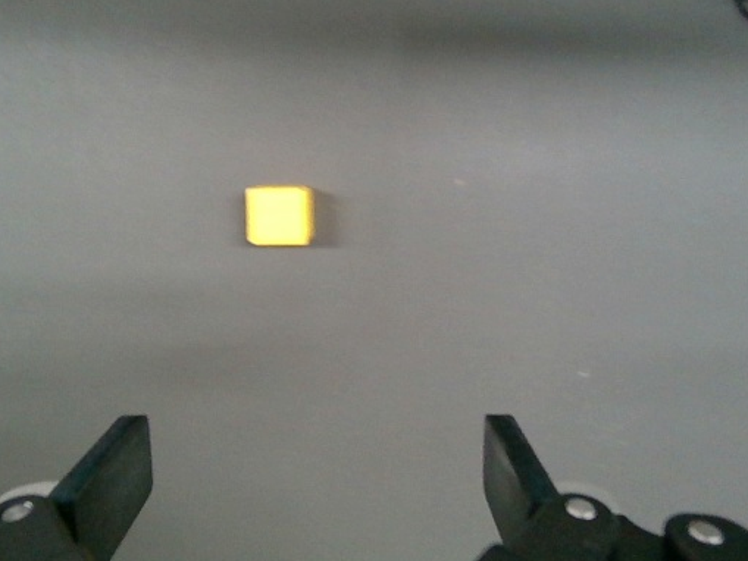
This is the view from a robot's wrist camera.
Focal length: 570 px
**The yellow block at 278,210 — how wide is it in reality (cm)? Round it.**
6 cm

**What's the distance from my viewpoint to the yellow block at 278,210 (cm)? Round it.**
51 cm

